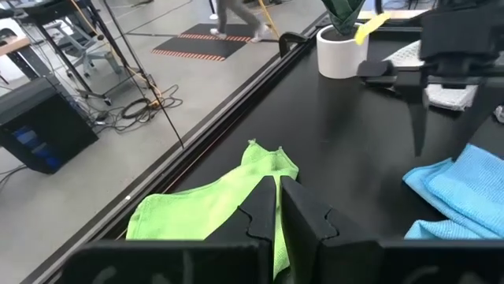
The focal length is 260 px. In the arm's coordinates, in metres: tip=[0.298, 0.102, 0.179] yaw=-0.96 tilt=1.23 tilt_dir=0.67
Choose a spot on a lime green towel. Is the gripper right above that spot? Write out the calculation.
Lime green towel: pixel (213, 207)
Where the gripper would land: below the image
Gap right in the image ≈ -0.097 m
Gap up in the image ≈ 0.129 m
Image right, in the arm's axes = (cos(yaw), sin(yaw)) = (cos(-0.96), sin(-0.96)) = (0.574, -0.819)
Image up, in the arm's axes = (-sin(yaw), cos(yaw)) = (0.819, 0.574)
Move = gap right × image right + gap up × image up = -0.097 × (0.574, -0.819) + 0.129 × (0.819, 0.574) = (0.050, 0.153) m
Goal = tip + move = (0.298, 0.102) + (0.050, 0.153) = (0.348, 0.255) m
Length of the move = √(0.050² + 0.153²) = 0.161 m
Lined up (within 0.02 m)? 0.161 ≥ 0.02, so no
